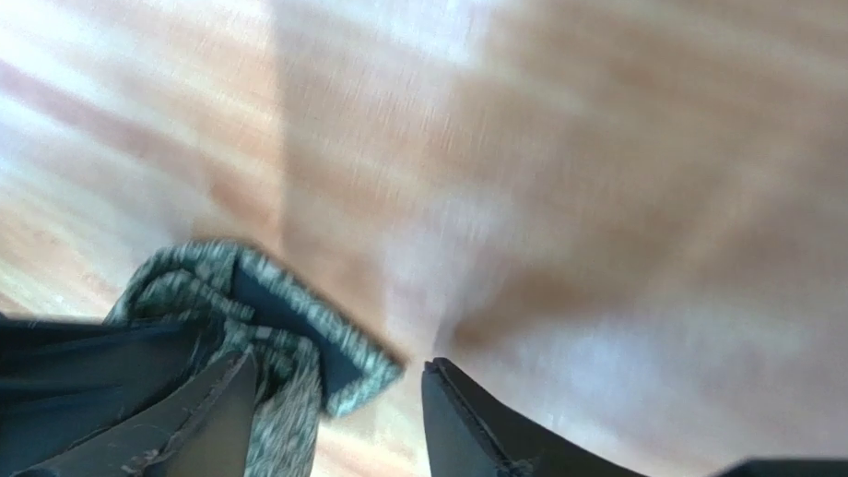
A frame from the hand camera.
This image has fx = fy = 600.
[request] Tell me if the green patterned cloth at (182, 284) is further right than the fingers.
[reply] No.
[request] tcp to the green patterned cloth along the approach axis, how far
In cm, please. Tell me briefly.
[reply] About 3.9 cm.
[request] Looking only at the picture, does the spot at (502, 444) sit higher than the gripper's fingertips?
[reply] No.
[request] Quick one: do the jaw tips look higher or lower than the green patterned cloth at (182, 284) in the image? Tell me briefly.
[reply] The jaw tips are lower in the image.
